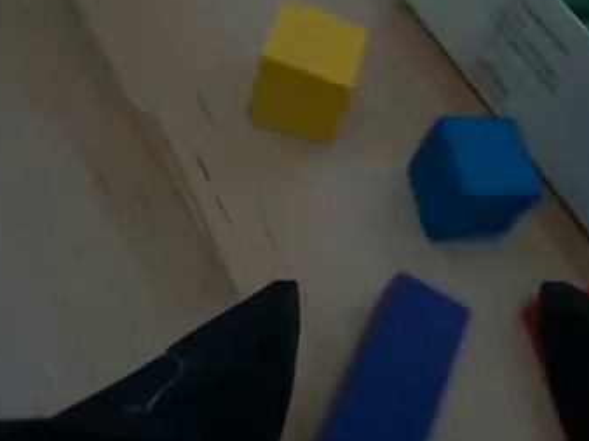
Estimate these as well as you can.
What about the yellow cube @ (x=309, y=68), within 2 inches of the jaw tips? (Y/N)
N
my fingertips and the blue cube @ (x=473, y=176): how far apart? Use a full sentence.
The blue cube @ (x=473, y=176) lies roughly 2.7 inches from the fingertips.
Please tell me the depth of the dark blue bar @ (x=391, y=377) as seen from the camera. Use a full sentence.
The camera is separated from the dark blue bar @ (x=391, y=377) by 5.6 inches.
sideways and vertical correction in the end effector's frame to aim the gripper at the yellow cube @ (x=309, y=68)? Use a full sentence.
In the tool frame, pointing the fingers straight at the yellow cube @ (x=309, y=68) calls for a shift of 1.1 inches left and 1.3 inches up.
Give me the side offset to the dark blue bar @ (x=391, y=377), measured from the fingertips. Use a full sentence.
Seen from the wrist camera, the dark blue bar @ (x=391, y=377) is offset from the fingertips by 0.2 inches left.
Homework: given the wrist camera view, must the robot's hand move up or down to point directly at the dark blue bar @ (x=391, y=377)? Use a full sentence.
To line up on the dark blue bar @ (x=391, y=377), the camera view shows the gripper should go down.
